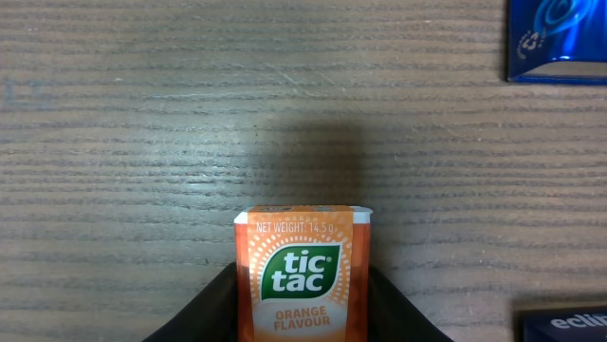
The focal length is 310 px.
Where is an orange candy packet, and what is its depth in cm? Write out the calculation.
Position in the image: (302, 242)
Opposite edges: (237, 274), (367, 274)
Size in the image = 367 - 237 = 130 px
Physical size ~ 3.1 cm
Depth = focal length * physical size / size in the image = 310 * 3.1 / 130 = 7.4 cm
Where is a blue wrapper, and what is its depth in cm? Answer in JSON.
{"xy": [557, 51], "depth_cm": 8.4}
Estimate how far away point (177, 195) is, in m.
0.097
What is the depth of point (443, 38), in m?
0.101
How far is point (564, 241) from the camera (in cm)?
10.2
